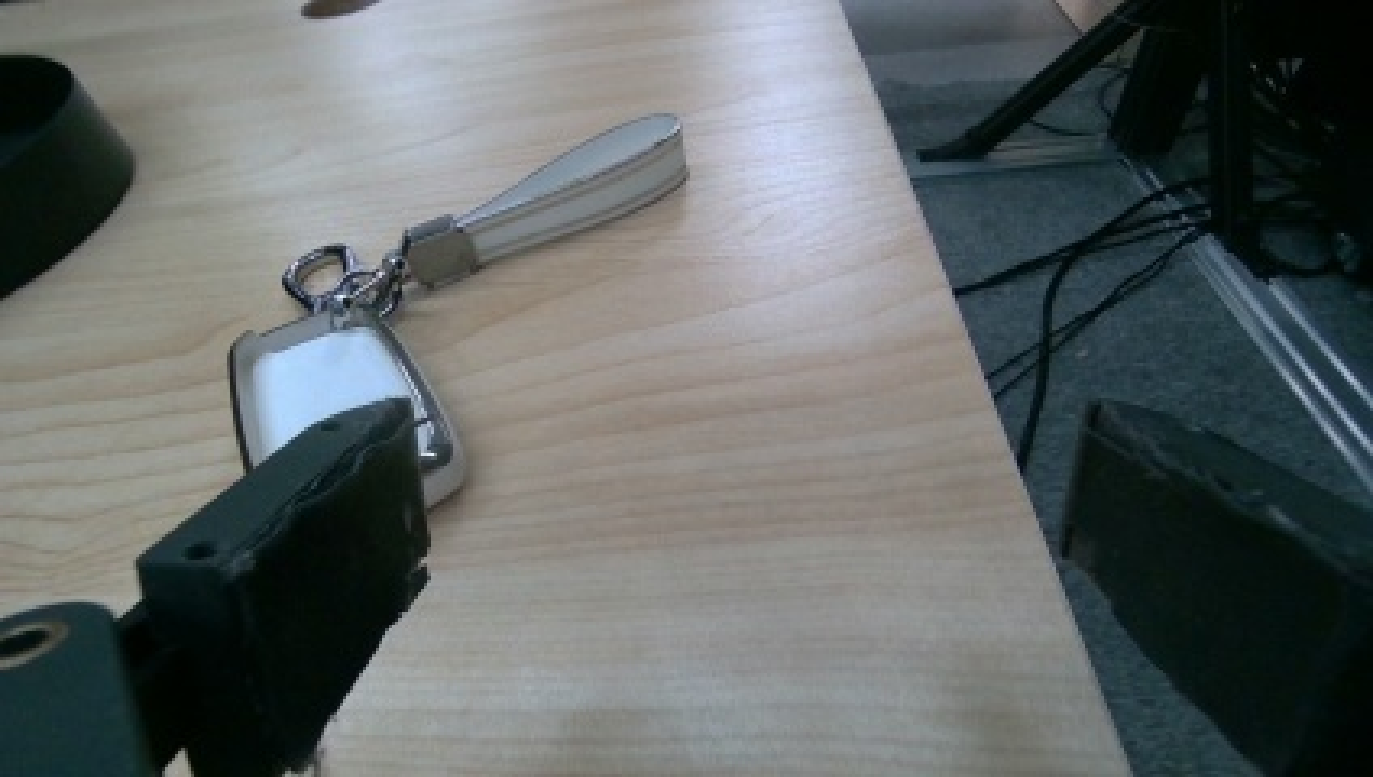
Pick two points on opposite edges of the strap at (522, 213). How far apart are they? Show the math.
Physical span ≈ 8.6 cm
Opposite edges: (405, 266), (681, 143)
Apparent span = √((681 − 405)² + (266 − 143)²) = 302 px
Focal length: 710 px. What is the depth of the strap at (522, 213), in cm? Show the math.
Depth = focal length × physical span ÷ apparent span = 710 × 8.6 ÷ 302 = 20.2 cm
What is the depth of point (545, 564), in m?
0.139
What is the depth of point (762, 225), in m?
0.202
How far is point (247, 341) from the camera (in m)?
0.173
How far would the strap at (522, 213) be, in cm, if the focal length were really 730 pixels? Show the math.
Depth = focal length × physical span ÷ apparent span = 730 × 8.6 ÷ 302 = 20.8 cm
